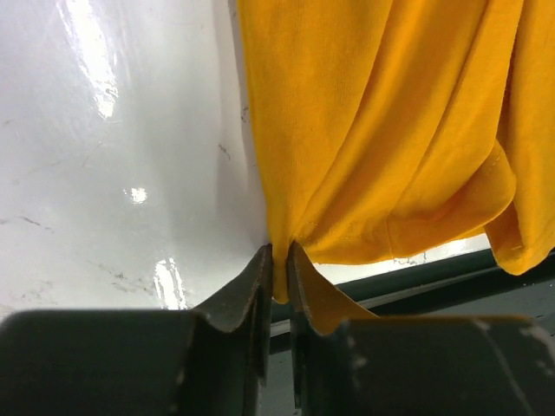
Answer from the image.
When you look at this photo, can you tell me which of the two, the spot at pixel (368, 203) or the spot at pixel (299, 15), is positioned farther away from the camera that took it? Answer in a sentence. Between the spot at pixel (368, 203) and the spot at pixel (299, 15), the greater distance from the camera belongs to the spot at pixel (368, 203).
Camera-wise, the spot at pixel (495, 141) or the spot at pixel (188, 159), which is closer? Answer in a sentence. The nearer to the camera, of the spot at pixel (495, 141) and the spot at pixel (188, 159), is the spot at pixel (188, 159).
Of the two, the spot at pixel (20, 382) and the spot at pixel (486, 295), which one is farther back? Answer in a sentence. In this photo, of the spot at pixel (20, 382) and the spot at pixel (486, 295), the more distant one is the spot at pixel (486, 295).
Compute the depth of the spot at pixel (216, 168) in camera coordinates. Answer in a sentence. From the viewpoint of this photo, the spot at pixel (216, 168) is 125 mm away.
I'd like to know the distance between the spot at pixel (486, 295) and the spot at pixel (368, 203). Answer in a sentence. The actual distance between the spot at pixel (486, 295) and the spot at pixel (368, 203) is close to 133 mm.
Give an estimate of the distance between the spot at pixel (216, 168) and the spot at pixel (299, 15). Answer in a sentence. Measured point to point, the spot at pixel (216, 168) and the spot at pixel (299, 15) are 58 mm apart.
